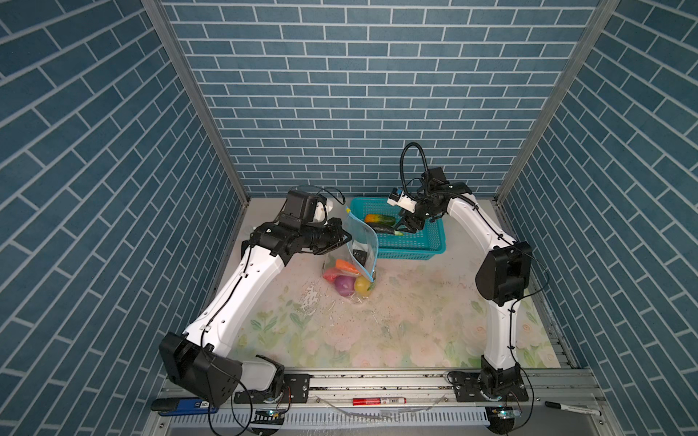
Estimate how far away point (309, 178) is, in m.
1.19
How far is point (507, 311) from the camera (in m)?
0.60
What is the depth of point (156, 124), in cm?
73.7
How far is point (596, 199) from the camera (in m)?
0.76
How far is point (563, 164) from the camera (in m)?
0.89
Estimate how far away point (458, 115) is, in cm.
96.0
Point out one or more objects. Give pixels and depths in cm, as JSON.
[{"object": "blue black handheld device", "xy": [164, 406], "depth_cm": 67.2}, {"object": "aluminium base rail", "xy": [568, 403], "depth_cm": 72.9}]
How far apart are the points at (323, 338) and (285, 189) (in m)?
0.69
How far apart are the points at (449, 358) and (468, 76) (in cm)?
88.7
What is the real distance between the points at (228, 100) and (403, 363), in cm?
102.6
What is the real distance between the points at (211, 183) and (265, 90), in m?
0.40
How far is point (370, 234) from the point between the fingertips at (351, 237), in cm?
7.0
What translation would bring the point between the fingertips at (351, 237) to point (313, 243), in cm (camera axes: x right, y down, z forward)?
-8.2, 0.7, -12.4
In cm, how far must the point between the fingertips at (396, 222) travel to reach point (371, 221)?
19.8
